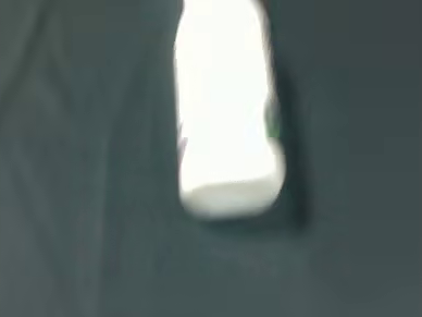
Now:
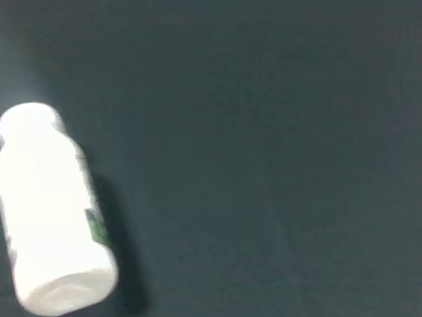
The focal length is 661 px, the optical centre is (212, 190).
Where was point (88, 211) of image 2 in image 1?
[265, 104]
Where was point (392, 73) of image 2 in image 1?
out of view
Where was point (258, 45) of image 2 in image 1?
out of view
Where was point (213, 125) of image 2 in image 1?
[418, 16]
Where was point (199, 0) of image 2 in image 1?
out of view
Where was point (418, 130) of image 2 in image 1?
out of view
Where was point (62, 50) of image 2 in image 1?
out of view
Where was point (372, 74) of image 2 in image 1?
out of view
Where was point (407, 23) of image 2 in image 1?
out of view
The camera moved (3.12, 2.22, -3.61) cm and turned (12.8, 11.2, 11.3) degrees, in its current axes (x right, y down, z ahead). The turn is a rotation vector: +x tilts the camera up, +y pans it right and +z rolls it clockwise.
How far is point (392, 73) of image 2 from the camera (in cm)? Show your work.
Match in image 1: out of view, so can't triangulate
Depth ≈ 56.6 cm
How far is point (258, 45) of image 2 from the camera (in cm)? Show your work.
Match in image 1: out of view, so can't triangulate
Depth ≈ 58.9 cm
